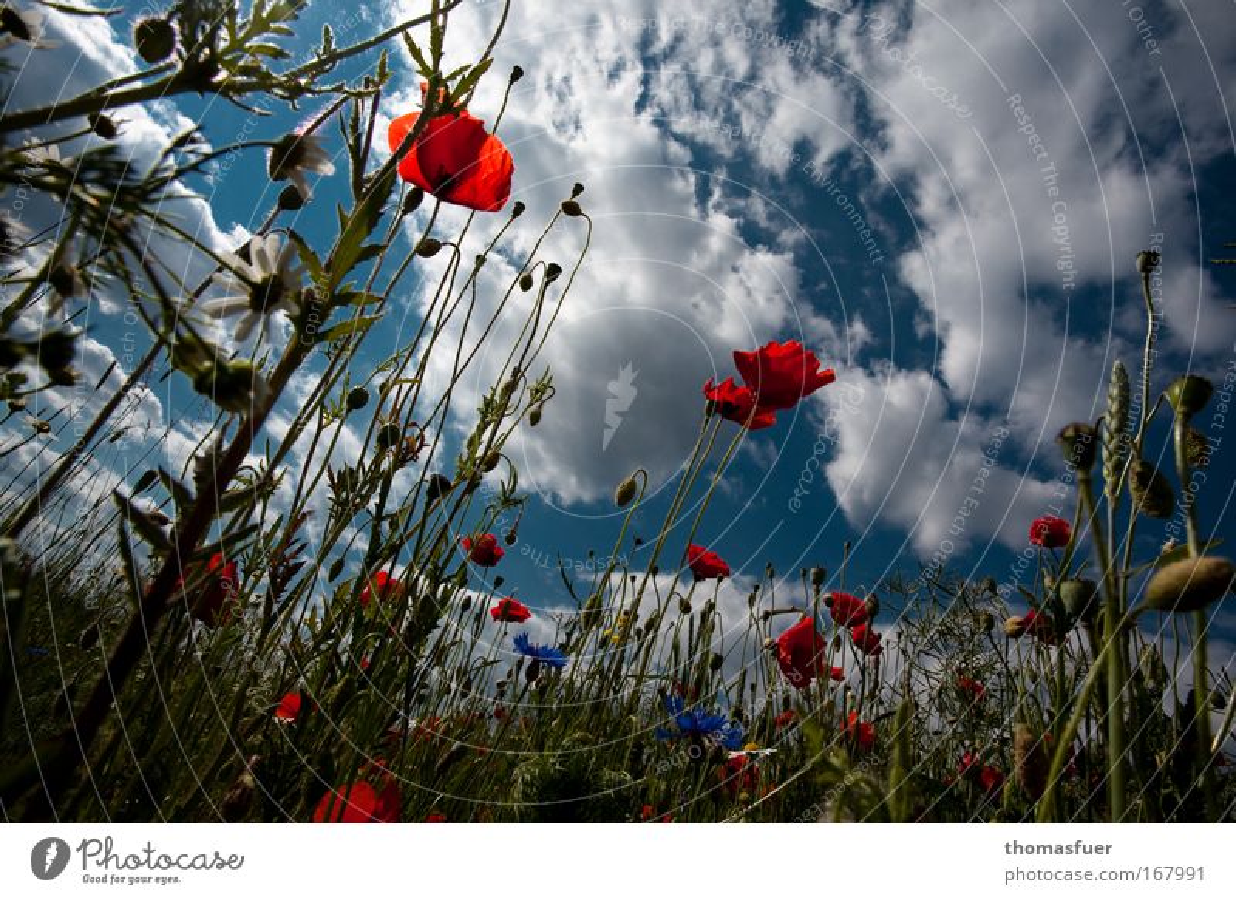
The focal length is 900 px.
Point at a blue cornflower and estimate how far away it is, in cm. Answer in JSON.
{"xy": [700, 725], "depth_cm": 50.7}
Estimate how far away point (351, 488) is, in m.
0.380
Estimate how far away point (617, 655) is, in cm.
55.5
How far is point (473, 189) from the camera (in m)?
0.381
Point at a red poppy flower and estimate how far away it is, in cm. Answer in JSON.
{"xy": [455, 159], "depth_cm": 36.6}
